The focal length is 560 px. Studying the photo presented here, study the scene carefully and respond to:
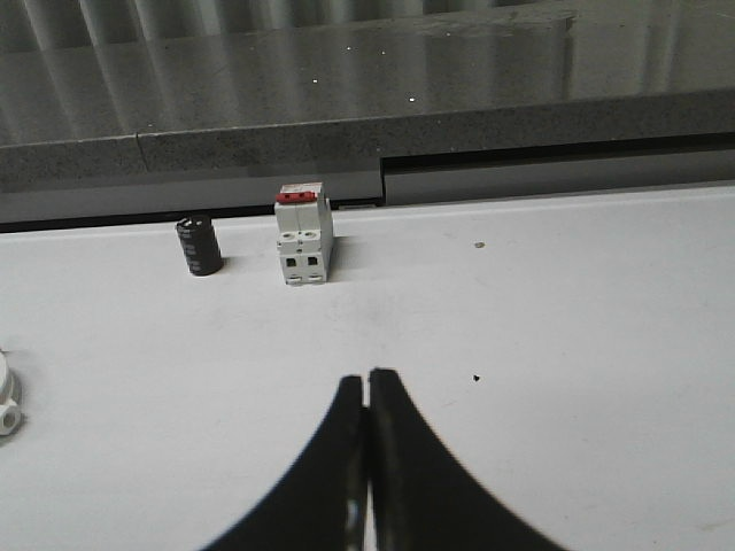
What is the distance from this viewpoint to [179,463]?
32.0 cm

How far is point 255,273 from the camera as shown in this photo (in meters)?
0.482

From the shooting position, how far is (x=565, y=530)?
26.6 centimetres

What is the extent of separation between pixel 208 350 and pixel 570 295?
267 mm

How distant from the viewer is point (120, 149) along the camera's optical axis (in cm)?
54.5

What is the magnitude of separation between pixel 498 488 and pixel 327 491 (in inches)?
9.57

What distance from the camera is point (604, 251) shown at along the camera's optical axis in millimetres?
468

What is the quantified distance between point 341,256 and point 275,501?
16.81 inches

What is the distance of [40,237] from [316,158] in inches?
11.57

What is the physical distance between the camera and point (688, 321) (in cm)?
38.4

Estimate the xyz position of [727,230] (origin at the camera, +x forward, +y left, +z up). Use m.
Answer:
(0.480, -0.306, 0.027)

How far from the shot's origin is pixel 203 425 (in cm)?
34.3

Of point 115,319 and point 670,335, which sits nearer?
point 670,335

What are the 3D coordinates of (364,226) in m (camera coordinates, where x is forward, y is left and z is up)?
(0.540, -0.001, 0.034)

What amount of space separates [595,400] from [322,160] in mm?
323

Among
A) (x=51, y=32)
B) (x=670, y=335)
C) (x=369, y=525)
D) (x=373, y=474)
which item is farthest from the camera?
(x=51, y=32)

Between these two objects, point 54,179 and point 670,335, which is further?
point 54,179

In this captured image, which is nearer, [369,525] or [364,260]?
[369,525]

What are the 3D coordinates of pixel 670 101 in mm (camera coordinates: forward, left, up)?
(500, -269, 141)

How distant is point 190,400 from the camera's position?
14.22 inches

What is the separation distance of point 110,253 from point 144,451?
26.1 cm

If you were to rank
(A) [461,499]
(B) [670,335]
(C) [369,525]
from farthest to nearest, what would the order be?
(B) [670,335] > (C) [369,525] > (A) [461,499]

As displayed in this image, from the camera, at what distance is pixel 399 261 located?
482 millimetres
